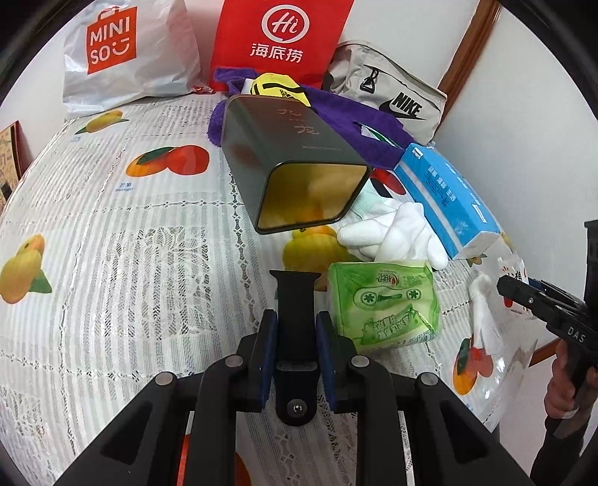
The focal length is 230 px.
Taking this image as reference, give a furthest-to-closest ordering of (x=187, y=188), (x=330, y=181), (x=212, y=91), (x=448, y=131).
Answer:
(x=448, y=131) → (x=212, y=91) → (x=187, y=188) → (x=330, y=181)

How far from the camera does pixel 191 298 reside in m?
0.121

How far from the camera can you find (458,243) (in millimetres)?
210

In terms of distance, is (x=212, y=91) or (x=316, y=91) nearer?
(x=212, y=91)

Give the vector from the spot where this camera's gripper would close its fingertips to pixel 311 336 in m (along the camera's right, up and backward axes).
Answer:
(0.009, -0.005, 0.015)

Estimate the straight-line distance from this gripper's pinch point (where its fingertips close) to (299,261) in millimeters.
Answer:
44

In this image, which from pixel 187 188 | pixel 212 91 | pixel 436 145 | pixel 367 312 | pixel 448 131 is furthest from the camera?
pixel 436 145

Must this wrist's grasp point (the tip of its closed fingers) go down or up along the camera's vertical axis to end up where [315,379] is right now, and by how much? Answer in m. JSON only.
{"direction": "down", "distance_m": 0.025}

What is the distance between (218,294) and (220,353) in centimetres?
3.5

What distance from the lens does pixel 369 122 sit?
39.8cm

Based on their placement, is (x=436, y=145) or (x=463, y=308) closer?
(x=463, y=308)

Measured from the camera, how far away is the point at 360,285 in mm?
127

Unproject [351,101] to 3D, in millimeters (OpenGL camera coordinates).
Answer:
(115, 323, -379)

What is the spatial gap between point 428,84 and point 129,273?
0.680 meters

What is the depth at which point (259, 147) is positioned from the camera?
12.7 centimetres

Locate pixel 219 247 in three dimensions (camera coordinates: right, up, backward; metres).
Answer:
(-0.050, 0.008, -0.146)

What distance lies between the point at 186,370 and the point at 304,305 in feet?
0.241

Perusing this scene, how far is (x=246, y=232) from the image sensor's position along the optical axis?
159mm

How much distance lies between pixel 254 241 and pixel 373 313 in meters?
0.091

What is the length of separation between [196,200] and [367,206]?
6.39 inches

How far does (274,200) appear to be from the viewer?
138mm

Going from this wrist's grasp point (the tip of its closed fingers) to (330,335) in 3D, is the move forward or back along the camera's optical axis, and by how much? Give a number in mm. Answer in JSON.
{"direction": "back", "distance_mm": 32}

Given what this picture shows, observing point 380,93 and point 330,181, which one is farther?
point 380,93

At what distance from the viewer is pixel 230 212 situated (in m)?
0.166

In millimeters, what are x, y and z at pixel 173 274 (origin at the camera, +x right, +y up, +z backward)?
(-74, -9, -126)

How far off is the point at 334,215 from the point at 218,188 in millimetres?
99

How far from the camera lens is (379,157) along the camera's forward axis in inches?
10.79
